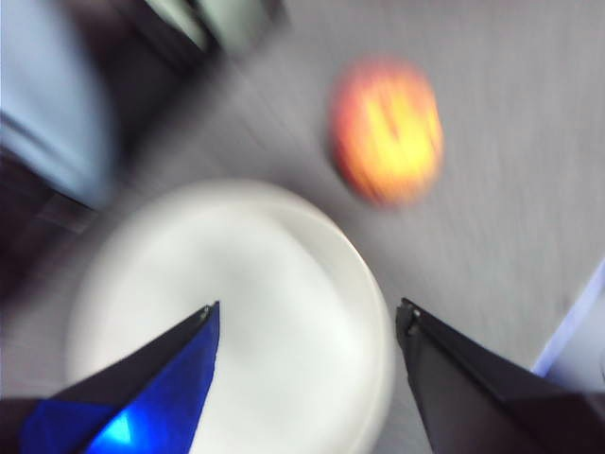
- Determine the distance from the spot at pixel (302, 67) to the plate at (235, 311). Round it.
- 21 cm.
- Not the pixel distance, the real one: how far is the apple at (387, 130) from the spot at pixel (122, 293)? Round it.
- 23 cm.
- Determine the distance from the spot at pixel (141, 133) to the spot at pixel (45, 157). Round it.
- 8 cm.
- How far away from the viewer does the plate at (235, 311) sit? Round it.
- 30 cm.
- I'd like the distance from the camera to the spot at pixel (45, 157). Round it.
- 35 cm.
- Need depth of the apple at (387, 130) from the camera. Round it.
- 30 cm.
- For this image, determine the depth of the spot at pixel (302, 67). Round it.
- 36 cm.
